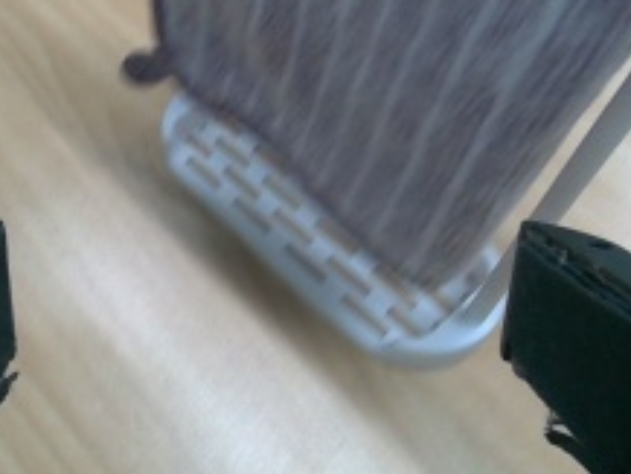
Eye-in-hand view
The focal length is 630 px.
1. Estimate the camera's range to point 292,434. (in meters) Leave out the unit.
0.228
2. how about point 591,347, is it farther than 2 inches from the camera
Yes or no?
Yes
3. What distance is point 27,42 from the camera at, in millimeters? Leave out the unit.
323
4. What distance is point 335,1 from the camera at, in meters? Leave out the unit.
0.182
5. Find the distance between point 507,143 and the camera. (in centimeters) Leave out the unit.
17.2
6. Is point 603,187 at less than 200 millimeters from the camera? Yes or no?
No
